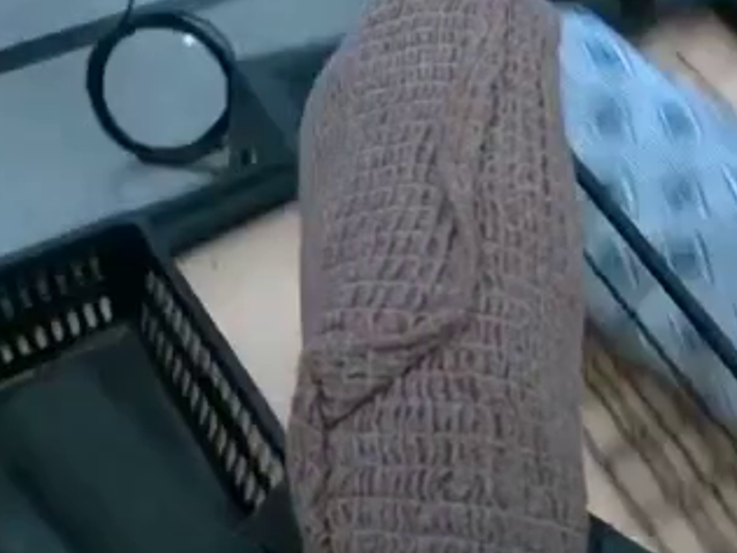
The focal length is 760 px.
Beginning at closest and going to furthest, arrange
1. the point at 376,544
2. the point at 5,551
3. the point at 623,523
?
1. the point at 376,544
2. the point at 5,551
3. the point at 623,523

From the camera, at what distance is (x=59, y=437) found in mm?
273

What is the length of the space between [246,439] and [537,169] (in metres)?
0.200

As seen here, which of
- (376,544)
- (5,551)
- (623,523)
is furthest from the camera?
(623,523)

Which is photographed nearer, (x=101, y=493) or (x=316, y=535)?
(x=316, y=535)

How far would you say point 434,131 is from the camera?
0.263ft

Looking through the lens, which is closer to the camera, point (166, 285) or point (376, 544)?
point (376, 544)

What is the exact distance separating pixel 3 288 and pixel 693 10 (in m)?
0.462

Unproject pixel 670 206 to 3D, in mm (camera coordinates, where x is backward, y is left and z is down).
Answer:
(-300, -116, -26)

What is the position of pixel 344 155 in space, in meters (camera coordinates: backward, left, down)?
(-0.084, 0.003, -0.013)

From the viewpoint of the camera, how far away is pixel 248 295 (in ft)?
1.077

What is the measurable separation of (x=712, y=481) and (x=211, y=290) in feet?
0.745

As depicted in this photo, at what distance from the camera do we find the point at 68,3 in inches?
64.83

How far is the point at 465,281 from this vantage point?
0.074m

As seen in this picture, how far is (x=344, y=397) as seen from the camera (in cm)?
7.1

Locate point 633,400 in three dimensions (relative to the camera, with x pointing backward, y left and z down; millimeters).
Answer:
(-334, -115, 55)

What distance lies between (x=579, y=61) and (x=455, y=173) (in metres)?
0.267

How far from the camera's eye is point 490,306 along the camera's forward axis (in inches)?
2.90

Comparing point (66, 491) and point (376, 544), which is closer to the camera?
point (376, 544)

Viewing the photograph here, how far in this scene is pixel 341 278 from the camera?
0.077 meters

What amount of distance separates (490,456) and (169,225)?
0.274m

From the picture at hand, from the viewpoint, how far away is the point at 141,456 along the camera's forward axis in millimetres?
276
